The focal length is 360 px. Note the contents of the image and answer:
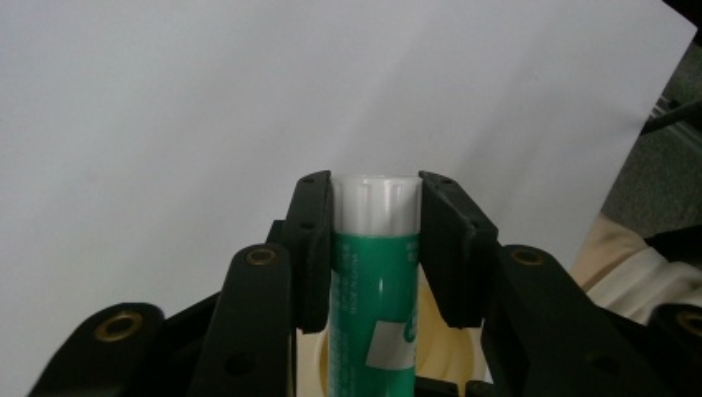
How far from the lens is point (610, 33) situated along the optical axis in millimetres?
339

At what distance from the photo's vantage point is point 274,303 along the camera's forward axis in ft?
0.201

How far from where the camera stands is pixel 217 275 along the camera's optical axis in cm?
26.1

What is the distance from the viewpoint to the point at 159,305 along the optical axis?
0.253 meters

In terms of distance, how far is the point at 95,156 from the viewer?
0.841 feet

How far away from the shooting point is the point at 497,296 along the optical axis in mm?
73

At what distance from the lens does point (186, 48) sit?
0.274 m

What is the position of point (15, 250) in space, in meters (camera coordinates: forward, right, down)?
(0.242, -0.228, 0.035)

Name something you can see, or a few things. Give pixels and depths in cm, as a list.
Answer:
- green glue stick (373, 298): 9.4 cm

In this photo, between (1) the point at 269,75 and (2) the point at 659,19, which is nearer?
(1) the point at 269,75

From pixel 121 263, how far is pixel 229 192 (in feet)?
0.290

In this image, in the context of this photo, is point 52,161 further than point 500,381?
Yes

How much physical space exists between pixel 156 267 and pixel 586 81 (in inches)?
15.60

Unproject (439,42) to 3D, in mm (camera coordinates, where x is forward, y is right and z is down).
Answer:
(309, 76, -135)

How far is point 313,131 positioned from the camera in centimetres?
28.3

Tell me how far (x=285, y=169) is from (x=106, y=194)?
12.8 cm

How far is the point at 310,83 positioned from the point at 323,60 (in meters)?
0.023

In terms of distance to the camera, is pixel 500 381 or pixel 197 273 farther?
pixel 197 273
